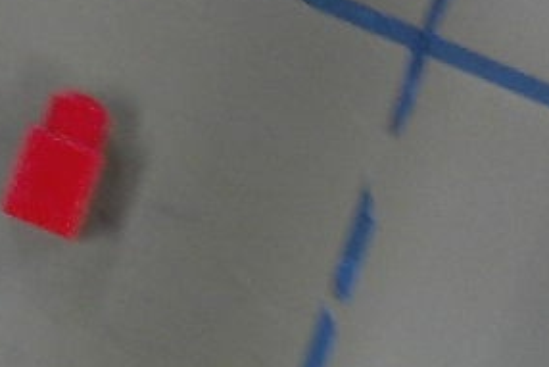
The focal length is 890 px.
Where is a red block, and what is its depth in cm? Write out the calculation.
Position in the image: (58, 168)
Endpoints: (39, 226), (82, 95)
Size in pixels = √((82 - 39)² + (226 - 95)²) = 138 px
Physical size ≈ 6.3 cm
Distance from the camera = focal length × physical size / size in pixels = 890 × 6.3 / 138 = 40.6 cm
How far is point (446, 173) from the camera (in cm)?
40.5
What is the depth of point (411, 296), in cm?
40.3
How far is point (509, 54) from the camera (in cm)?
40.6
